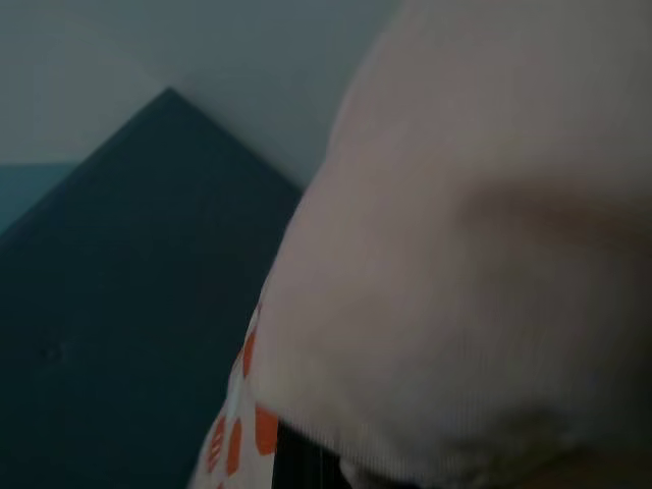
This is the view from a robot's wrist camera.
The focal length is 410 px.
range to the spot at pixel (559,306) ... 2.6 inches
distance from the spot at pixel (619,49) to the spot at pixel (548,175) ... 0.9 inches
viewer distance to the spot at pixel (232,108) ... 35.7 inches
